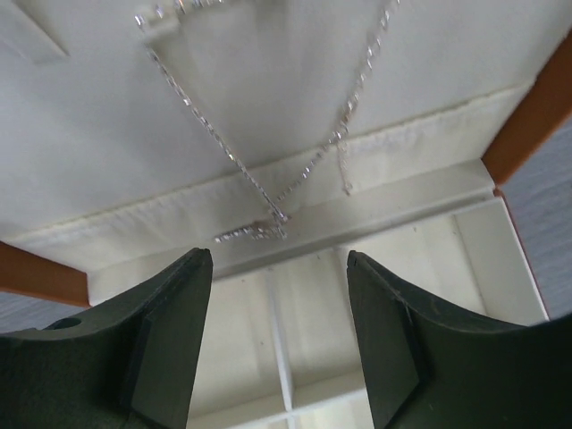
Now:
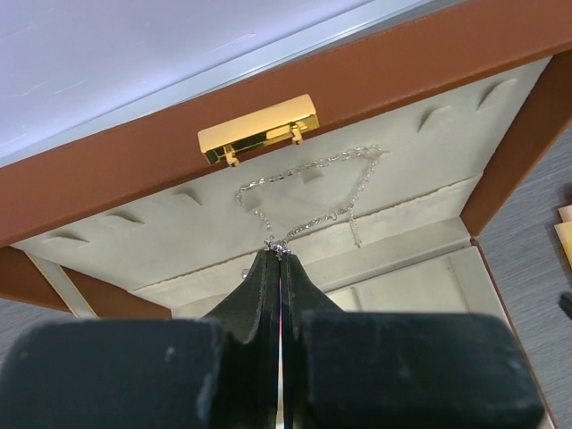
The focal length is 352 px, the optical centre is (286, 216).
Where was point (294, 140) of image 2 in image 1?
out of view
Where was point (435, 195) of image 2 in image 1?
[464, 111]
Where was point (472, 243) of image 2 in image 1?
[495, 194]
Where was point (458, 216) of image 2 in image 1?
[480, 158]
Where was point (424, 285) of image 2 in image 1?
[423, 253]
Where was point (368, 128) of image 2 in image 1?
out of view
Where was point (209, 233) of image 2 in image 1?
[108, 135]
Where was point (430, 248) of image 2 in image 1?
[441, 199]
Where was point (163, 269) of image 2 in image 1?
[47, 203]
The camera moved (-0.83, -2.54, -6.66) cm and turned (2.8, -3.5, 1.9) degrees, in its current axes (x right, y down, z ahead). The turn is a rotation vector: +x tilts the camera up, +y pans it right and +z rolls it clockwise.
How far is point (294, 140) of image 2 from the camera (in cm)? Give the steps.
Match in image 1: out of view, so can't triangulate
Depth ≈ 9.3 cm
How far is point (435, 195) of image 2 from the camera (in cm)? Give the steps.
Match in image 1: (464, 111)
Lens distortion: small
With the camera's turn undone = (464, 111) rotated by (-2.8, 3.5, -1.9) degrees = (486, 120)
Parallax in y = 120 - 195 = -75 px
Pixels from centre = 120 - 216 = -96 px
Depth = (focal length × move down - pixels from centre × move ahead) / parallax = (352 × (-2.54) - (-96) × (-6.66)) / (-75) = (-894.08 - 639.36) / (-75) = -1533.44 / (-75) = 20.4 cm
